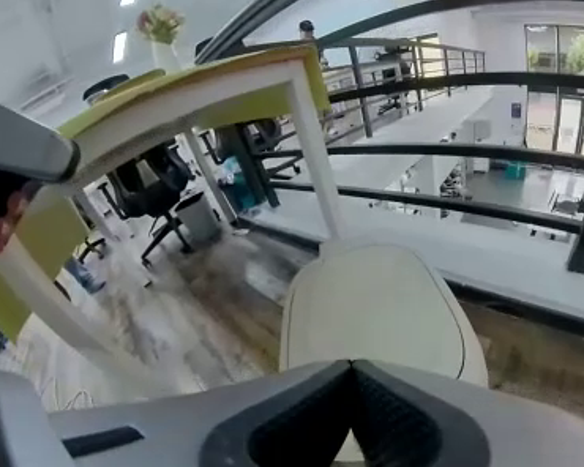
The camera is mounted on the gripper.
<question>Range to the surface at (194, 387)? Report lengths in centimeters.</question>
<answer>around 71.4 centimeters</answer>
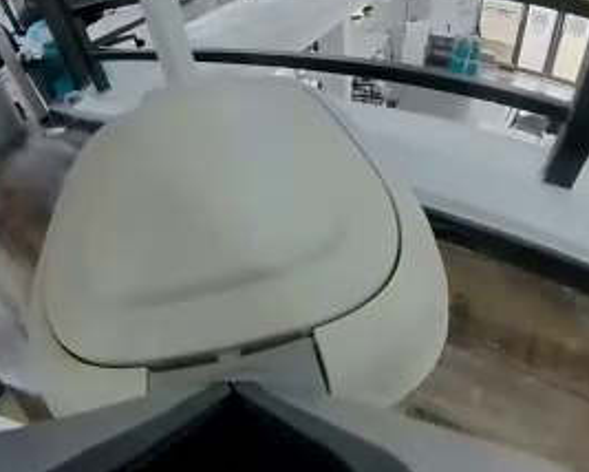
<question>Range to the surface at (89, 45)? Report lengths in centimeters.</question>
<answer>around 93.6 centimeters</answer>
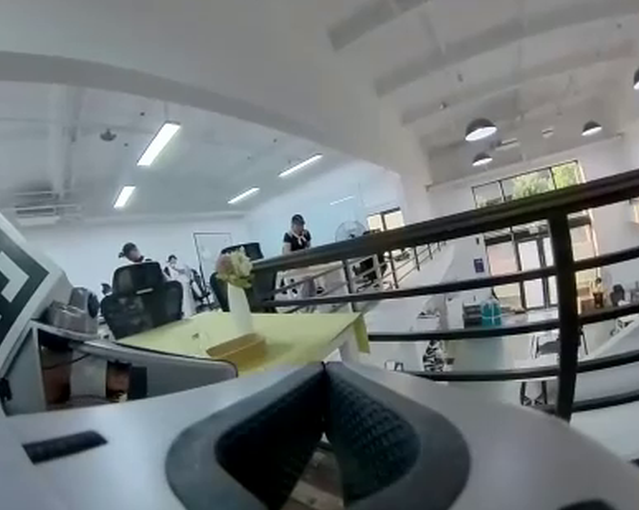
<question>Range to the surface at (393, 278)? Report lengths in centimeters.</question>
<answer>around 363.8 centimeters</answer>
